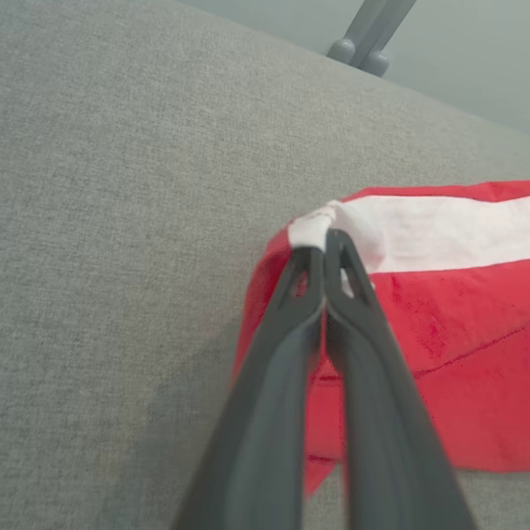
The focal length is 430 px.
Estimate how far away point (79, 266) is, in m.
0.184
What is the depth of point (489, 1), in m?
0.643
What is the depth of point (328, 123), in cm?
31.7
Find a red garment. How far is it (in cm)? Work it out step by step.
Location: (529, 270)
Endpoints: (461, 187), (489, 470)
Size in the image = √((489 - 461)² + (470 - 187)²) = 284 px
Real size ≈ 14.9 cm
Depth = focal length × real size / size in the image = 430 × 14.9 / 284 = 22.6 cm
